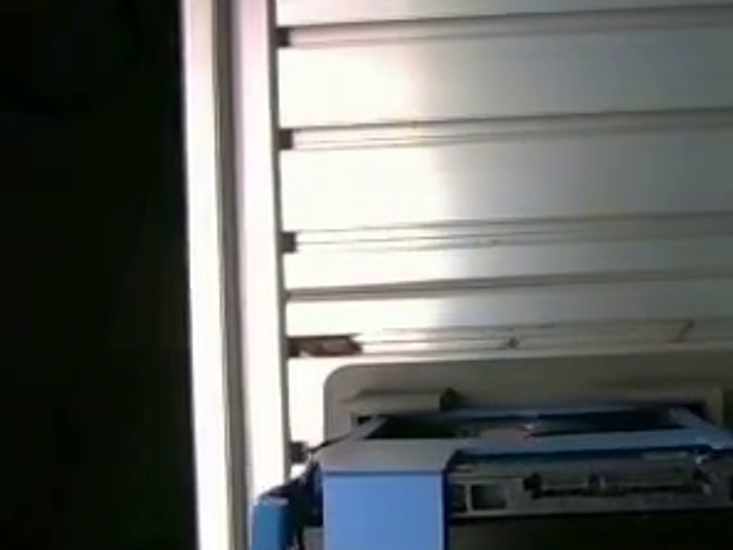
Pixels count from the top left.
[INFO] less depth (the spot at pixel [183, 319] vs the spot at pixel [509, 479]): the spot at pixel [509, 479]
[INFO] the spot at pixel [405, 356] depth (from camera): 373 millimeters
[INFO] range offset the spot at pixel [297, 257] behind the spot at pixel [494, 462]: 156 millimeters
